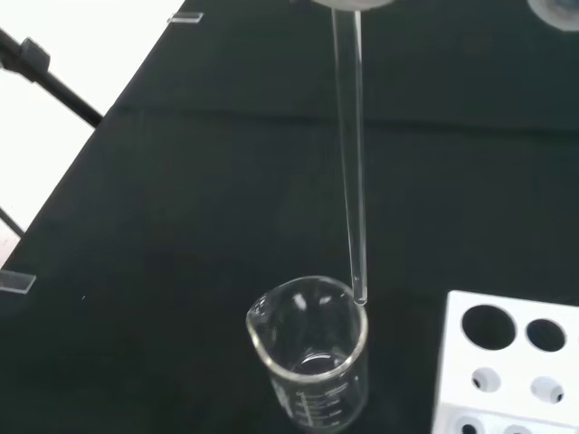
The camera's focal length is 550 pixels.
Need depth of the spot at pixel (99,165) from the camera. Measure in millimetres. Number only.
590
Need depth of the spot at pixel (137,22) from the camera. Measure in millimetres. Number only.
778
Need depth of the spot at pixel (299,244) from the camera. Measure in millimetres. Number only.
488
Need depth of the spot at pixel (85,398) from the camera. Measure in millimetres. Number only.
422
